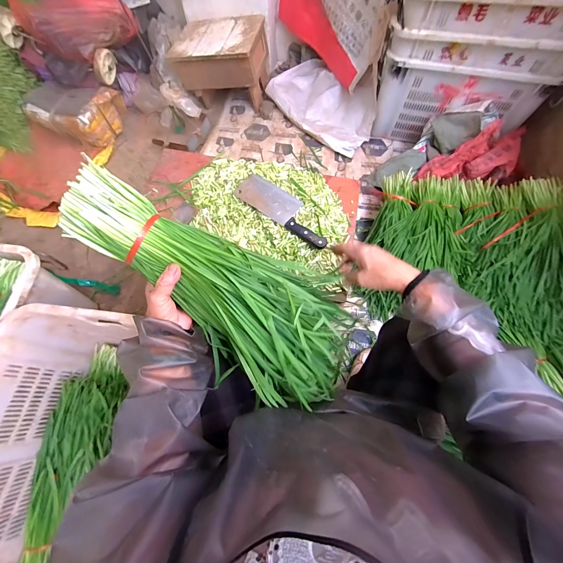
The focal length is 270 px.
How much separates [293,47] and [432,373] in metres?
1.918

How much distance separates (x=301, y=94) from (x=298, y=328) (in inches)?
59.81

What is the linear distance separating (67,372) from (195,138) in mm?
1175

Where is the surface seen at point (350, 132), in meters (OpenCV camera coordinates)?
(0.370, -0.800, 1.476)

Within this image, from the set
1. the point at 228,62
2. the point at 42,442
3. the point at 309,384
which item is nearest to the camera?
the point at 309,384

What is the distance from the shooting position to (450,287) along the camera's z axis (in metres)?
0.369

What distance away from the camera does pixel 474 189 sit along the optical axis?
111.3 centimetres

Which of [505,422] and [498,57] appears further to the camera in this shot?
[498,57]

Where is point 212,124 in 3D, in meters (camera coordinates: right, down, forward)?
(-0.368, -0.832, 1.460)

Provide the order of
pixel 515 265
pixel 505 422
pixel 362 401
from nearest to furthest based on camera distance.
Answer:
pixel 505 422 → pixel 362 401 → pixel 515 265

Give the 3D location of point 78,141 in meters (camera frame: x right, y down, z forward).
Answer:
(-1.017, -0.700, 1.379)

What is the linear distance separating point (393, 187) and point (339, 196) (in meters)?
0.423

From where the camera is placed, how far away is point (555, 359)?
2.555 feet

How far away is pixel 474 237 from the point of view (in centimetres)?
100.3

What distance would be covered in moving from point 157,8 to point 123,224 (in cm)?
182.5

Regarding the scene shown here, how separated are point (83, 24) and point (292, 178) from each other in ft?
4.377

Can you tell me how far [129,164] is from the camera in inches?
54.99

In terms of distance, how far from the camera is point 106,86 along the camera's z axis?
52.74 inches

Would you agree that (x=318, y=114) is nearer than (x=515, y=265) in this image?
No

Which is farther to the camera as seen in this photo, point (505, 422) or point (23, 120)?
point (23, 120)

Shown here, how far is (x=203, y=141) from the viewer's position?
1.410 m

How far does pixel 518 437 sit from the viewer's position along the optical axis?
275 millimetres

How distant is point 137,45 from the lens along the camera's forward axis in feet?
4.514
